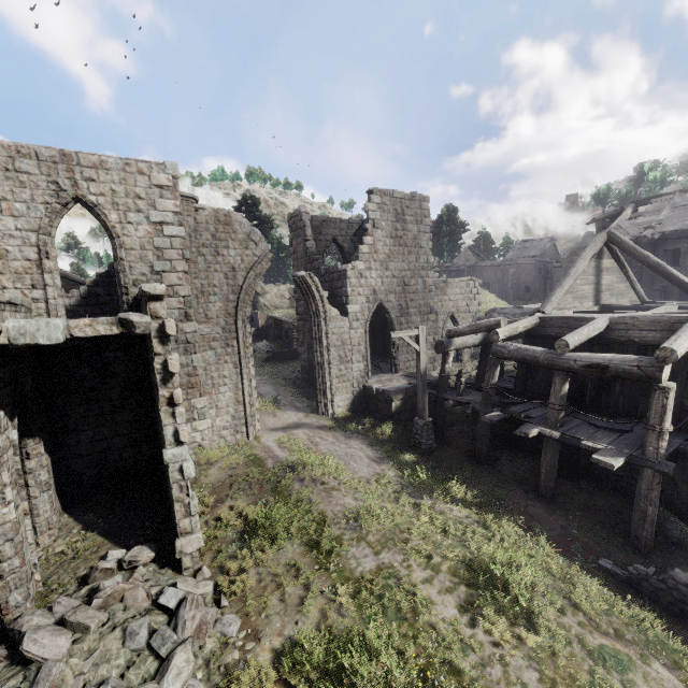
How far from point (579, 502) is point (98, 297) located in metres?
20.1

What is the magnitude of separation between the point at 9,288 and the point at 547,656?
1562 cm

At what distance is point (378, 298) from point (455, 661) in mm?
14208

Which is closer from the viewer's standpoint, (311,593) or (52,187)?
(311,593)

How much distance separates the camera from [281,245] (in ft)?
220

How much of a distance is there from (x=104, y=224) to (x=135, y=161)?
2.35 meters

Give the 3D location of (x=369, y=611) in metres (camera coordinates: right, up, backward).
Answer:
(0.50, -5.32, -6.85)

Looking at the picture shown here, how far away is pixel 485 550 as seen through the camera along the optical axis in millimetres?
8273

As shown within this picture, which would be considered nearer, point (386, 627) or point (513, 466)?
point (386, 627)

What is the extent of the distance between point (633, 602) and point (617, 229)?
75.2 feet

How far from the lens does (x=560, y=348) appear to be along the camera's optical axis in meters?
9.75

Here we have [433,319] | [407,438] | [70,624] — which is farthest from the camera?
[433,319]

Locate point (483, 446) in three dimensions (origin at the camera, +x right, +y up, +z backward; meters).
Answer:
(4.94, -3.64, -12.20)

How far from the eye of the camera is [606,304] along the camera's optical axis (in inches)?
583

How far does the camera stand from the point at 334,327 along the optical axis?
1650cm

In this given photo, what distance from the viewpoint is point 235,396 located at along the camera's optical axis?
1406 centimetres

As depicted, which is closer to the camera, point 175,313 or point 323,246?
point 175,313

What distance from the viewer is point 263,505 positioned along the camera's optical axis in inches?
406

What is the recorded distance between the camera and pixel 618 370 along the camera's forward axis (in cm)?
848

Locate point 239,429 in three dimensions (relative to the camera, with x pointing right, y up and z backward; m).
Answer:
(-4.33, -3.53, -14.21)

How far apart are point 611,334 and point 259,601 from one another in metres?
11.9

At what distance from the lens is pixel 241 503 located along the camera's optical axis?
1043cm

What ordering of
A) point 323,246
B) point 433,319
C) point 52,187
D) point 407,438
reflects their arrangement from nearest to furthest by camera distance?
point 52,187 < point 407,438 < point 433,319 < point 323,246
